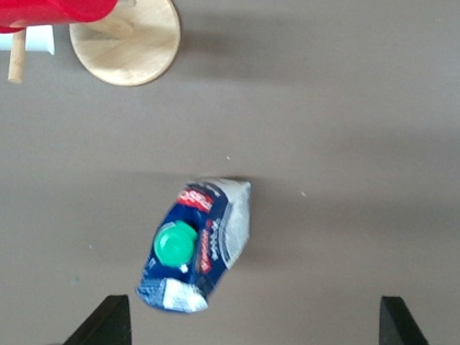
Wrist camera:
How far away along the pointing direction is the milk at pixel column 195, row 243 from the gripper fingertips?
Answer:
Approx. 17.4 centimeters.
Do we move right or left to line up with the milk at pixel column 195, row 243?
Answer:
Left for the milk at pixel column 195, row 243.
